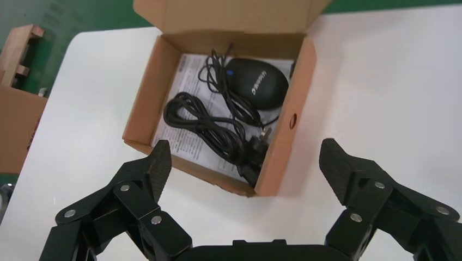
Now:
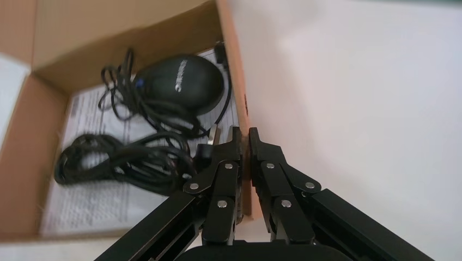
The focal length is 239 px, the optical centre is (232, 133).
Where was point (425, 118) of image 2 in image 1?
[420, 108]
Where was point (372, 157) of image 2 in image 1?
[376, 147]
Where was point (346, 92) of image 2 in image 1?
[349, 94]
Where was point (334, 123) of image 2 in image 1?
[341, 121]
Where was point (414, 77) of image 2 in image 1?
[407, 72]
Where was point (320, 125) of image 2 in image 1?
[329, 125]
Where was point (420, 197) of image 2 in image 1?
[421, 176]
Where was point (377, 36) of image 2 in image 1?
[371, 40]
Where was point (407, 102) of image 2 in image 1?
[403, 96]
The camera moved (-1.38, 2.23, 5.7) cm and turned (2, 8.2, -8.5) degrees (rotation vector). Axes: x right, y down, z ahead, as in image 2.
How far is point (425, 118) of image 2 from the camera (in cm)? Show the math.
In image 1: (420, 108)
Lens distortion: small
With the camera's turn undone = (420, 108) rotated by (-2, -8.2, 8.5) degrees = (371, 141)
Disparity in x = 371 - 425 = -54 px
Pixels from centre = 371 - 232 = 139 px
Depth = (focal length * move right - pixels from centre * move ahead) / disparity = (239 * (-1.38) - 139 * 5.7) / (-54) = (-329.82 - 792.3) / (-54) = -1122.12 / (-54) = 20.8 cm
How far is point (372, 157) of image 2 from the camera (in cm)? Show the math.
In image 1: (376, 147)
Lens distortion: small
With the camera's turn undone = (376, 147) rotated by (-2, -8.2, 8.5) degrees = (329, 171)
Disparity in x = 329 - 372 = -43 px
Pixels from centre = 329 - 232 = 97 px
Depth = (focal length * move right - pixels from centre * move ahead) / disparity = (239 * (-1.38) - 97 * 5.7) / (-43) = (-329.82 - 552.9) / (-43) = -882.72 / (-43) = 20.5 cm
